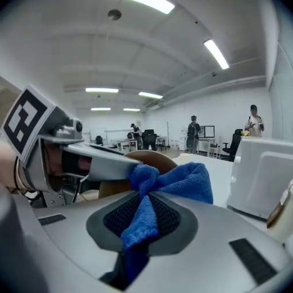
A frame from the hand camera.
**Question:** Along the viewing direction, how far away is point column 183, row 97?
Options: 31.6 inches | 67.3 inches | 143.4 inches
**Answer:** 143.4 inches

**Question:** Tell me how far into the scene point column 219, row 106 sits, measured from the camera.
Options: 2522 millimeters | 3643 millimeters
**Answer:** 2522 millimeters

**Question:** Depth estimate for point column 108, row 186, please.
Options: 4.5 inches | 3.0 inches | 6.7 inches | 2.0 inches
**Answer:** 4.5 inches

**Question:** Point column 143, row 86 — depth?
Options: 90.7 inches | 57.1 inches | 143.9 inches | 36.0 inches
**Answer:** 143.9 inches

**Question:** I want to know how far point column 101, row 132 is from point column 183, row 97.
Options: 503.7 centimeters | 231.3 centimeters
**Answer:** 503.7 centimeters

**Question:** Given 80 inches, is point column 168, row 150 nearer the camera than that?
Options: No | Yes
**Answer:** No

